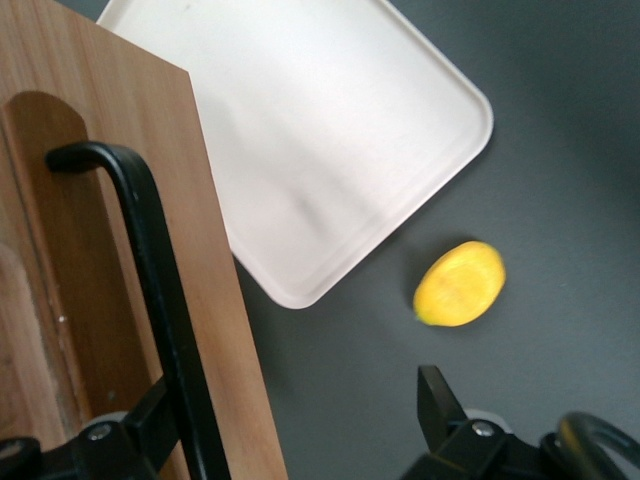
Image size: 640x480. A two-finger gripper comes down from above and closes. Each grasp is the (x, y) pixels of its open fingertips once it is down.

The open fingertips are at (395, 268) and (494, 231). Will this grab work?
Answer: No

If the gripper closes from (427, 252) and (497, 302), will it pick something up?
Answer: Yes

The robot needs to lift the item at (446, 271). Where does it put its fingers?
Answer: [[425, 254], [490, 311]]

